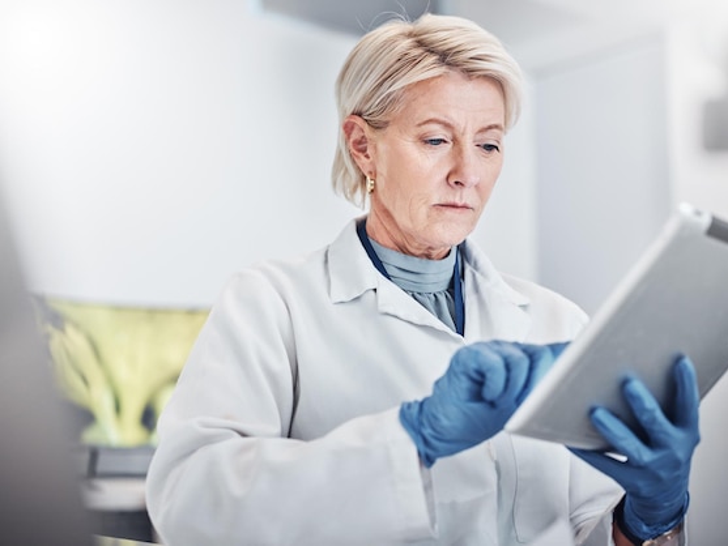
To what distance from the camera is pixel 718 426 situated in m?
1.50

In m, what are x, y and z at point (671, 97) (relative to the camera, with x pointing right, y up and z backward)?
(0.53, 0.30, -1.50)

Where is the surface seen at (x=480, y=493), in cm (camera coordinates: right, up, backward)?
(14, -27, -105)

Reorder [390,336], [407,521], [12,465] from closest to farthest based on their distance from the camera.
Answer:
[12,465] → [407,521] → [390,336]

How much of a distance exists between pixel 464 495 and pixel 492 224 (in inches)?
19.1

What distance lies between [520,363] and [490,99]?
1.30 feet

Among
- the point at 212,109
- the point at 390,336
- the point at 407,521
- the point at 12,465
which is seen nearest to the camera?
the point at 12,465

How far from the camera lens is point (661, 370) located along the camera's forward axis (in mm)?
900

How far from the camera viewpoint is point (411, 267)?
1.14 m

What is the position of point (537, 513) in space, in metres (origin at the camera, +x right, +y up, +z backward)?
(0.22, -0.30, -1.10)

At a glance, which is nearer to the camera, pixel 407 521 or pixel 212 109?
pixel 407 521

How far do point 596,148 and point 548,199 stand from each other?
125 mm

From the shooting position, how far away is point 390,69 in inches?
43.0

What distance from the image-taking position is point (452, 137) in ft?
3.61

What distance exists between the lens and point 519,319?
117 centimetres

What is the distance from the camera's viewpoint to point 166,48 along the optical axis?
1292 mm

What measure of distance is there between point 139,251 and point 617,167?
81cm

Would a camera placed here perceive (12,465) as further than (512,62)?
No

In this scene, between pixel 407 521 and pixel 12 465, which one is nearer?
pixel 12 465

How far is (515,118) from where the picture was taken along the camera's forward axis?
117 cm

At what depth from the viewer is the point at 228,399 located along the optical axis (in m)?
0.98

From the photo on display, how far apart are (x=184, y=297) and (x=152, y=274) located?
6 cm

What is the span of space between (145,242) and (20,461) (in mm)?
763
